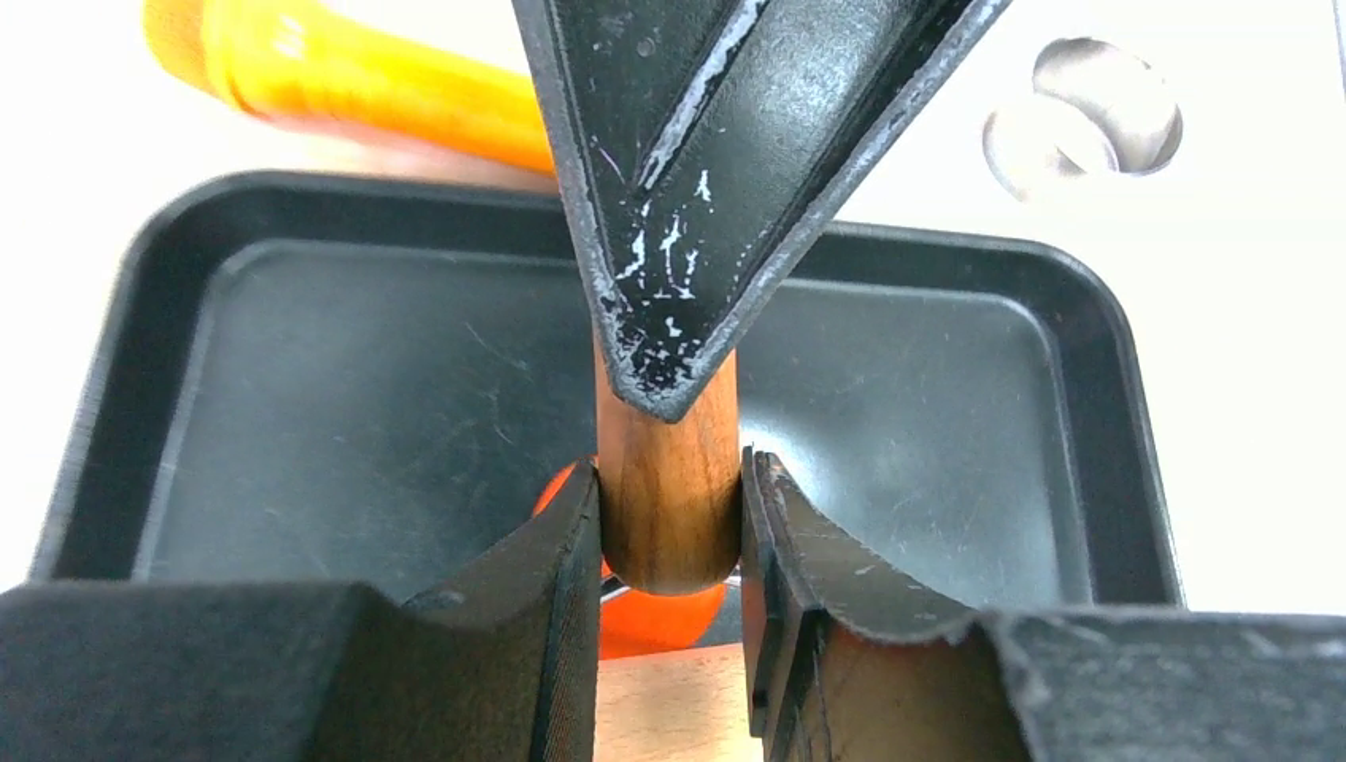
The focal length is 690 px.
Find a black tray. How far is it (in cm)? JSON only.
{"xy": [334, 421], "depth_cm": 22.7}
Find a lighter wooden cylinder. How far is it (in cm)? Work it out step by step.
Pixel: (670, 515)
Opposite edges: (599, 474), (739, 471)
Span in pixels = sqrt((739 - 599)^2 + (474 - 471)^2) = 140 px
Actual span ≈ 2.6 cm
Depth = focal length * actual span / span in pixels = 690 * 2.6 / 140 = 12.8 cm
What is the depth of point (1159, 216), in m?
0.303
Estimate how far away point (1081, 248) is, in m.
0.292
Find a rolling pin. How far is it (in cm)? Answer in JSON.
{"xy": [300, 67], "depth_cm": 23.0}
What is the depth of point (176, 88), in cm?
25.7
